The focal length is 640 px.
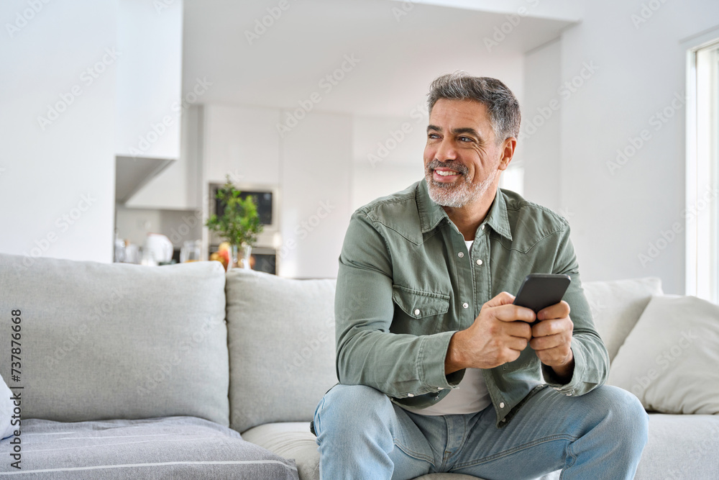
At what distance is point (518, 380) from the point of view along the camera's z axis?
4.72 feet

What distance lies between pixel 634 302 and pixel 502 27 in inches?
105

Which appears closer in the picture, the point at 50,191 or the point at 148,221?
the point at 50,191

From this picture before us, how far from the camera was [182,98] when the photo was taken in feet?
20.9

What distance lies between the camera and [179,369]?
182cm

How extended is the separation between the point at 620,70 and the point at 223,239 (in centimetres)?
407

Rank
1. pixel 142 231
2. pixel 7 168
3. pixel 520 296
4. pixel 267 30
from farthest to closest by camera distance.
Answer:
pixel 142 231 > pixel 267 30 > pixel 7 168 > pixel 520 296

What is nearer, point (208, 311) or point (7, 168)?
point (208, 311)

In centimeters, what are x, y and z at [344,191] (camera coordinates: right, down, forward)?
(-16, -54, 712)

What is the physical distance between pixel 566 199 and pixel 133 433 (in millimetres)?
3583

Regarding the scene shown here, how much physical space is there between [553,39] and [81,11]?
10.5ft

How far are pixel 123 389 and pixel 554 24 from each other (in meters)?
3.76

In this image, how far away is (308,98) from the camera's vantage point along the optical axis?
6434 millimetres

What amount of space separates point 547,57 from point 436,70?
3.35ft

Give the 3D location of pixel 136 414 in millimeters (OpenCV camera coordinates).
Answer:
(-623, 487, 1778)

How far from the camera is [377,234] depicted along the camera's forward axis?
1451 millimetres

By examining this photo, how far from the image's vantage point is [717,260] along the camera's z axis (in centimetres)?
348

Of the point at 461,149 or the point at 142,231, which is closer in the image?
the point at 461,149

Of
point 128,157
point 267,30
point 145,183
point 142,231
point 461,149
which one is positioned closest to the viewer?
point 461,149

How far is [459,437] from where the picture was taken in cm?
141

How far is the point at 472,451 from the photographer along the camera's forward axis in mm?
1420

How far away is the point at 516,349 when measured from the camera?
1.18 meters

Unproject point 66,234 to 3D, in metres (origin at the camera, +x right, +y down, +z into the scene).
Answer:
(-1.34, -0.03, 2.92)
